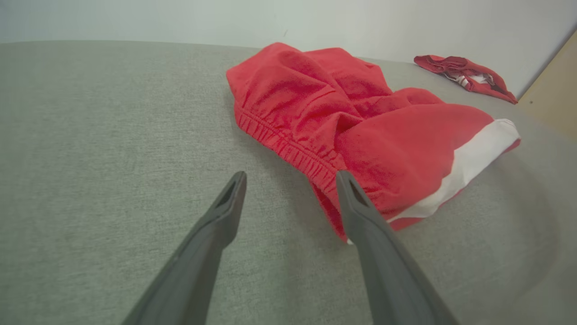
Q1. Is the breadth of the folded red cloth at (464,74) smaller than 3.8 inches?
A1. yes

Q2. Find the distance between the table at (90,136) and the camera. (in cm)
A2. 17.9 centimeters

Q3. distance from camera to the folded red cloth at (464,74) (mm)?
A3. 445 millimeters

